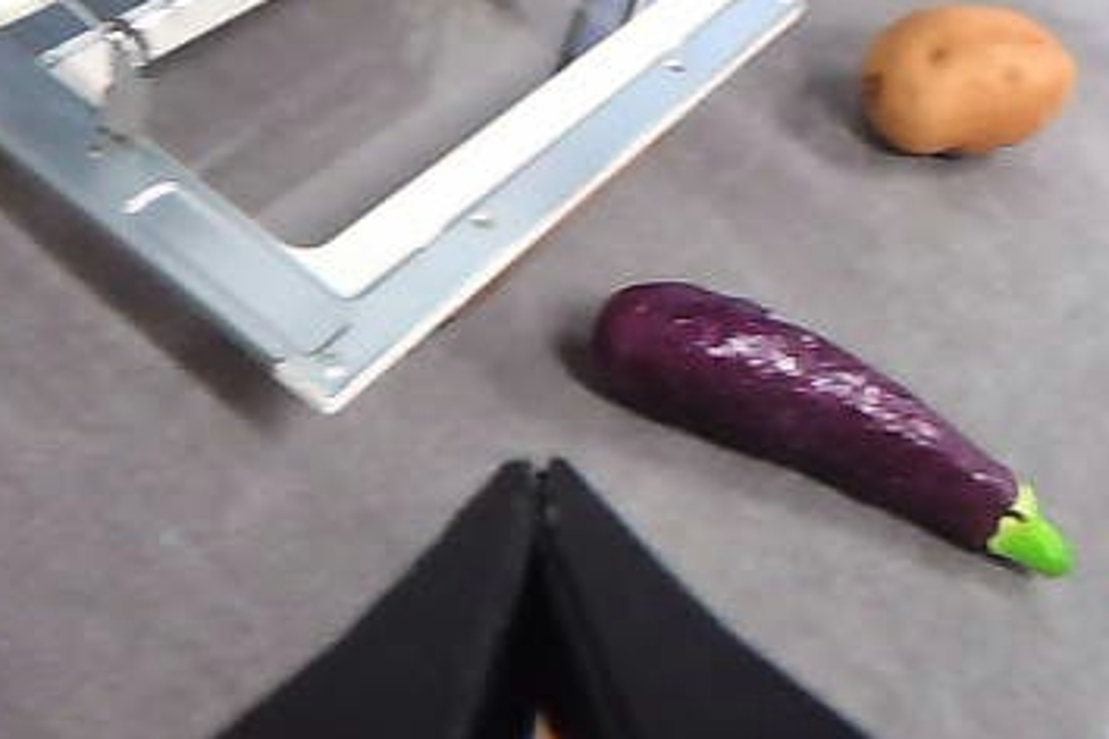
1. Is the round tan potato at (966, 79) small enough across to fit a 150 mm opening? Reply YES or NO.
YES
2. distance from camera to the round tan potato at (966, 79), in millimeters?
Depth: 572 mm.
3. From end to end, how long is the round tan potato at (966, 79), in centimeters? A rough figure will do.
Probably 9 cm.
